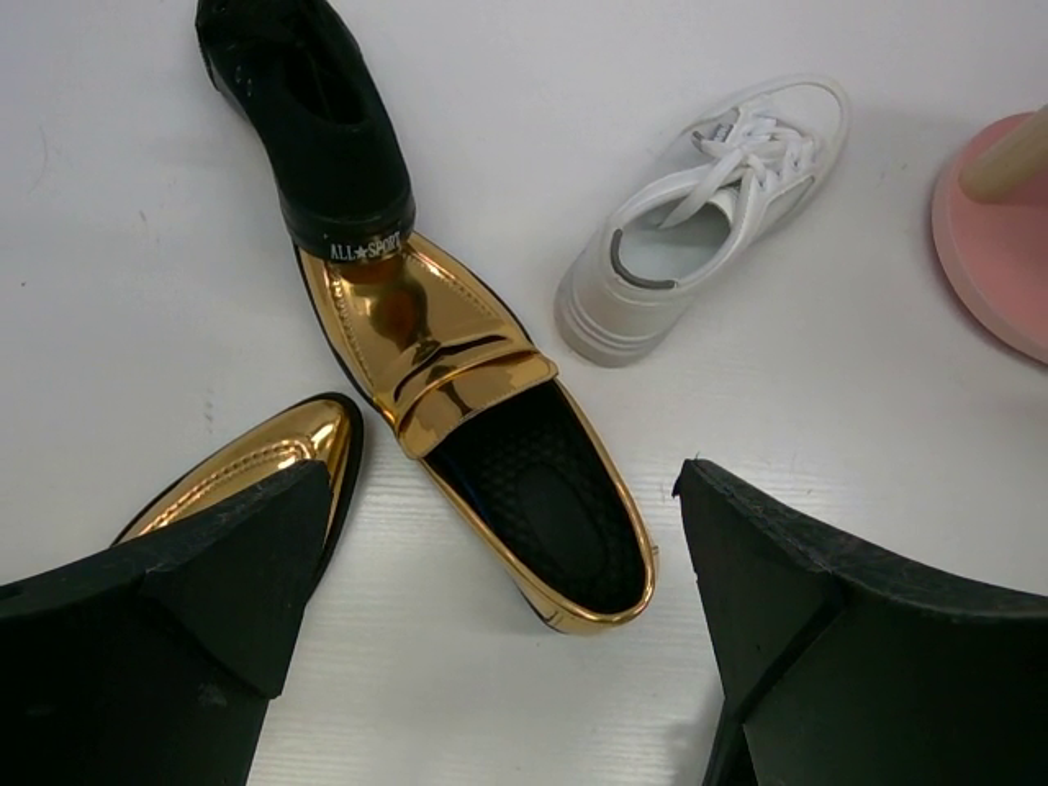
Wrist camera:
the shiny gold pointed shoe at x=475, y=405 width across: 7.7 centimeters
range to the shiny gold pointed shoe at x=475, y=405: 29.3 centimeters
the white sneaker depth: 33.7 centimeters
